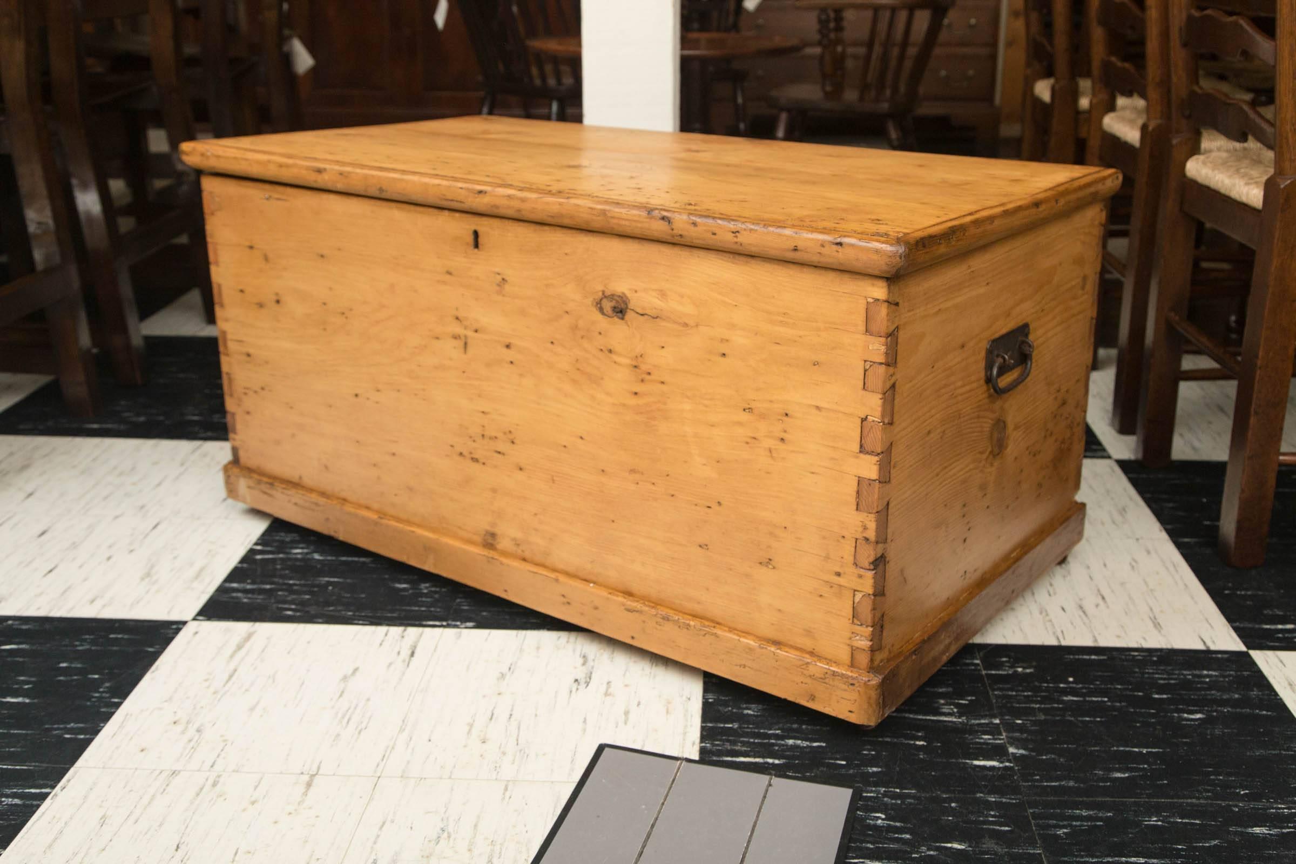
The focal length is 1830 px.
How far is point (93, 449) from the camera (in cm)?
284.6
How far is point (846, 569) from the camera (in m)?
1.981
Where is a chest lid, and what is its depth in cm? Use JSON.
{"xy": [679, 188], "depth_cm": 210.2}
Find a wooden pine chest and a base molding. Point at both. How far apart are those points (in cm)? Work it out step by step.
Wooden pine chest: pixel (669, 376), depth ≈ 205.4 cm
Base molding: pixel (653, 618), depth ≈ 215.0 cm
Gap in the image plane ≈ 28.2 cm
Depth gap = 215.0 - 205.4 = 9.6 cm
Distance = √(gap in the image plane² + depth gap²) = √(28.2² + 9.6²) = 29.8 cm
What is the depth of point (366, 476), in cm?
241.8
